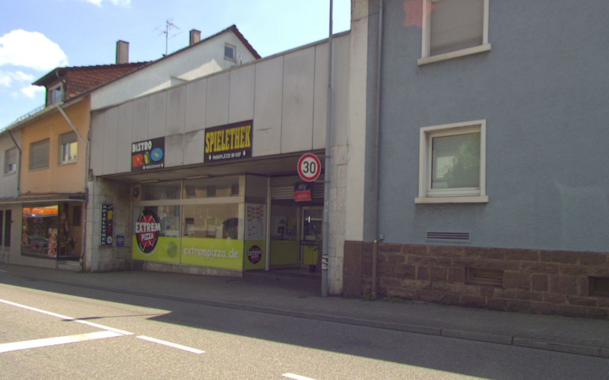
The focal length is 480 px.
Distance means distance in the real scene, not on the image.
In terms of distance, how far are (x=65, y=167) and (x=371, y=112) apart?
49.6ft

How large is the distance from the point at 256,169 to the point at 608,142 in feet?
29.5

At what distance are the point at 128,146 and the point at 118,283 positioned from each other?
475 cm

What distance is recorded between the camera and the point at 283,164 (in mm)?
13080

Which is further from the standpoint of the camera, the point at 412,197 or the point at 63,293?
the point at 63,293

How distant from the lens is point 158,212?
20.4m

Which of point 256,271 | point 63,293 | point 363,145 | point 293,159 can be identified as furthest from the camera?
point 256,271

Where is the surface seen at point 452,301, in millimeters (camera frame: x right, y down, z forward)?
(2741, 2012, 8924)

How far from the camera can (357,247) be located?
10.3 meters

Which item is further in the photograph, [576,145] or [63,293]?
[63,293]

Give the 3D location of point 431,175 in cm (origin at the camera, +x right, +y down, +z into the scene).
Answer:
(250, -27, 964)

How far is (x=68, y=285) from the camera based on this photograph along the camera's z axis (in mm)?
15405

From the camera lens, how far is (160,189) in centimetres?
2065

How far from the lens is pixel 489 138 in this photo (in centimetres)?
882

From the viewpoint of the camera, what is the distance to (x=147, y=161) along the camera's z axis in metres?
16.1

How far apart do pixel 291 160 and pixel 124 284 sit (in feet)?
22.0

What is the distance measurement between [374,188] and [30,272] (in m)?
16.9

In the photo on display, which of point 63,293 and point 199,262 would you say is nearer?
point 63,293

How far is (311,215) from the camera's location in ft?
63.3

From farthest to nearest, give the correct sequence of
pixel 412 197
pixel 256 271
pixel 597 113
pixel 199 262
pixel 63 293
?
pixel 199 262, pixel 256 271, pixel 63 293, pixel 412 197, pixel 597 113

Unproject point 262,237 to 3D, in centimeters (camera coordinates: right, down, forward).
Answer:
(-134, 150, 1541)

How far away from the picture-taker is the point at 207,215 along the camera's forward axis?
18506mm

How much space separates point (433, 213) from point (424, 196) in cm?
39
